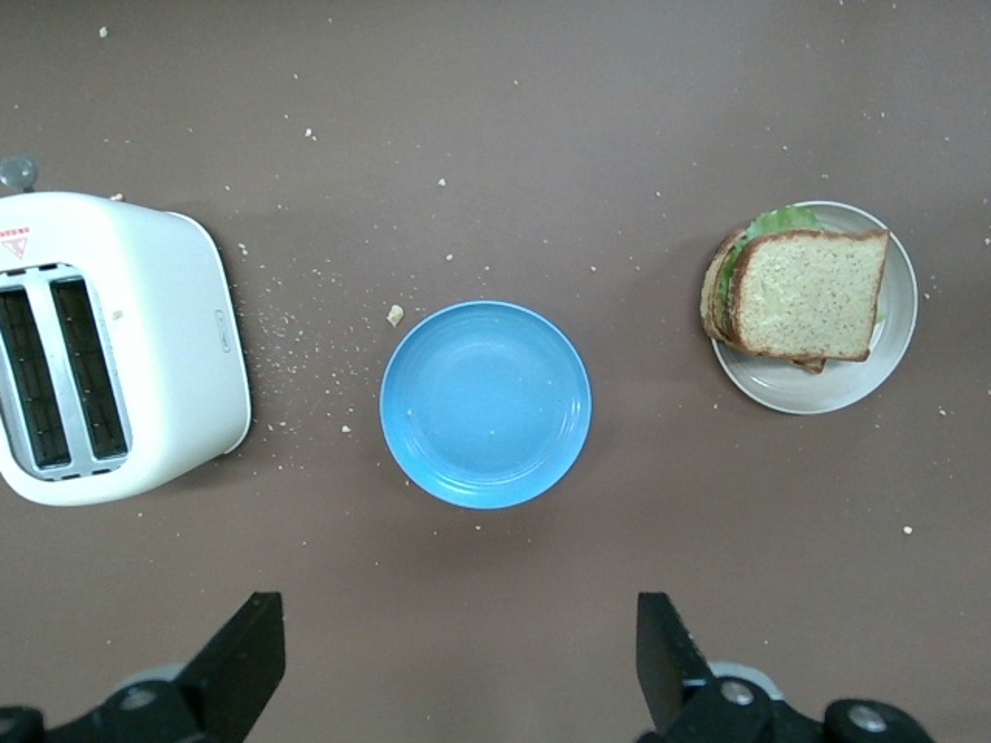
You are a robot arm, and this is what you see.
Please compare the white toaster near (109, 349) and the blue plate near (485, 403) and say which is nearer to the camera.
The white toaster.
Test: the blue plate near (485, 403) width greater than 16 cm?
yes
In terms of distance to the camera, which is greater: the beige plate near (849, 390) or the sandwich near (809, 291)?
It's the beige plate.
